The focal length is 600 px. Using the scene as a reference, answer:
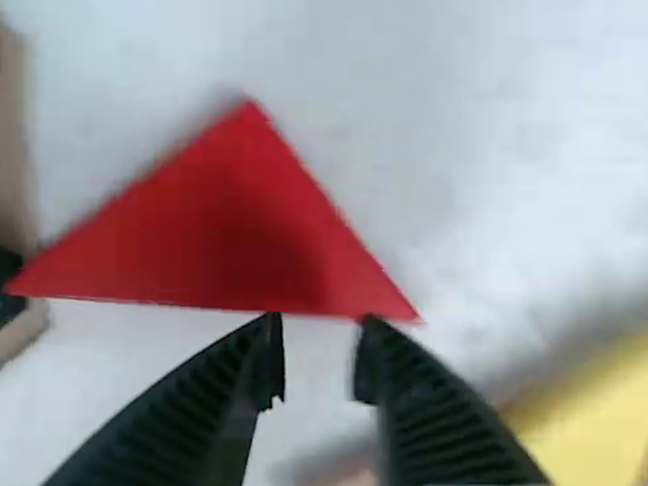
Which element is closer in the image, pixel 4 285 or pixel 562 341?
pixel 4 285

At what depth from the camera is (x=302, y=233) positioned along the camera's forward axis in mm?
152

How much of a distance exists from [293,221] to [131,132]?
4.5cm

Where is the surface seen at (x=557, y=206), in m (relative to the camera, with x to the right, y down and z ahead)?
(0.062, -0.010, 0.163)

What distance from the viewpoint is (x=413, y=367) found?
0.368 ft

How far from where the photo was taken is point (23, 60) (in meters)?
0.138

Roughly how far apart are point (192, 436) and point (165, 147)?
0.077 meters

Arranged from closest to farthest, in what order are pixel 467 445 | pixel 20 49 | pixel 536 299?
pixel 467 445
pixel 20 49
pixel 536 299

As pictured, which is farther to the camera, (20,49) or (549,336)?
(549,336)

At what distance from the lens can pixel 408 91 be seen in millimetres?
156

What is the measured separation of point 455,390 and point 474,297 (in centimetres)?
5.9

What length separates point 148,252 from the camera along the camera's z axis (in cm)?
14.6

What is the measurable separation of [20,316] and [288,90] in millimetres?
86

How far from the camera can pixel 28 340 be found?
0.145m

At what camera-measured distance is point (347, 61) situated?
6.00 inches

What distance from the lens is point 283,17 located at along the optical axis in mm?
150

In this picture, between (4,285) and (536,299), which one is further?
(536,299)

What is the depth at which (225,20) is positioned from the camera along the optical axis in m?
0.147

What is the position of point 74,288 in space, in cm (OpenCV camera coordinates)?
(-6.1, 1.1, 14.4)

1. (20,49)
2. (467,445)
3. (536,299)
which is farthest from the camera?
(536,299)

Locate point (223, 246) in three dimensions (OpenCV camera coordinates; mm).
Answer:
(-25, 1, 149)

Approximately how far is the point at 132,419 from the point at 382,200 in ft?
0.279

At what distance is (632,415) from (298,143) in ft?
0.358
